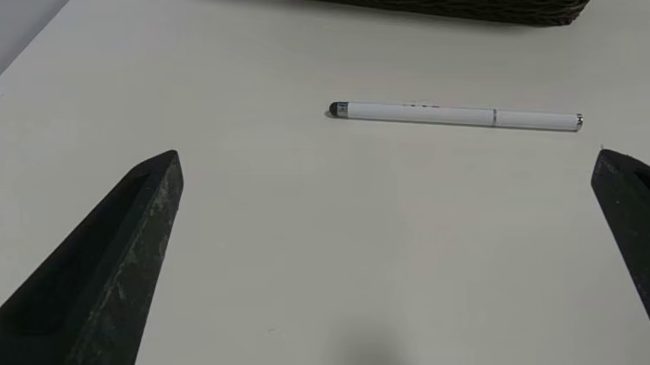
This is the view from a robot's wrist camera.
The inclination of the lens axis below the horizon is 44°.
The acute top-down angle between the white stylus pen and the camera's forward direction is 77°.
